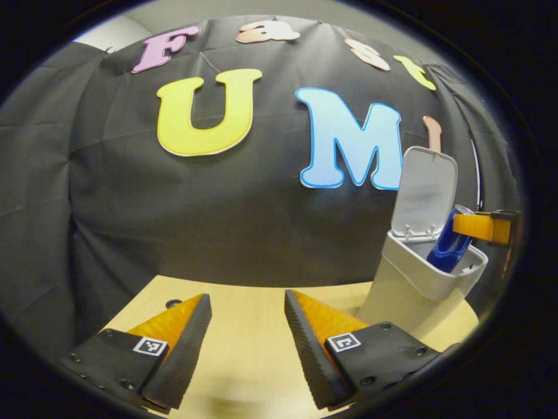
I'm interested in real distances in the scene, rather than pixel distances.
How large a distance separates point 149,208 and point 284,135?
0.48 metres

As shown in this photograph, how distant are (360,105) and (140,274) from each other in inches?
42.23

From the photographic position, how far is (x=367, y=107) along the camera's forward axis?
0.48 m

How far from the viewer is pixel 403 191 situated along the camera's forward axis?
13.14 inches

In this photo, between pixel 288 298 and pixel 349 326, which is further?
pixel 288 298

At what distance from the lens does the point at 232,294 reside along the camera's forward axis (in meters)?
0.54

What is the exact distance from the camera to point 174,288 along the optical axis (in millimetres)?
516

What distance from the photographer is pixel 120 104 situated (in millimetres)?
390

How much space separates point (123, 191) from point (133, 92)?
1.448 feet

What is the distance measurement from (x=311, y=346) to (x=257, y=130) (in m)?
0.52

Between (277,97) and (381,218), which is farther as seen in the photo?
(381,218)

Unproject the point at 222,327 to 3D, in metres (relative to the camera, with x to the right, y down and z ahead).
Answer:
(-0.134, 0.359, 0.387)

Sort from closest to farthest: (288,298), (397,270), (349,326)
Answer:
(349,326), (288,298), (397,270)

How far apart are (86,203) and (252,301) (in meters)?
0.77

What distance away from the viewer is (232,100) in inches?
17.47

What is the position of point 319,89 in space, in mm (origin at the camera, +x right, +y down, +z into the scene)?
(147, -414, 454)

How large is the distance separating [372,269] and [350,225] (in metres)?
0.24

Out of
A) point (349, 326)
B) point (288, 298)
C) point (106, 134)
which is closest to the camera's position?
point (349, 326)

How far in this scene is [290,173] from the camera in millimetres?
498

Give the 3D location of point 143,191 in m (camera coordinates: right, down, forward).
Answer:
(-0.418, -0.069, 0.468)

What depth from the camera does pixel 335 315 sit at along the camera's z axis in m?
0.10

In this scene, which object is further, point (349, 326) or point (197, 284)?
point (197, 284)

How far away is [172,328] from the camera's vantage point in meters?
0.07
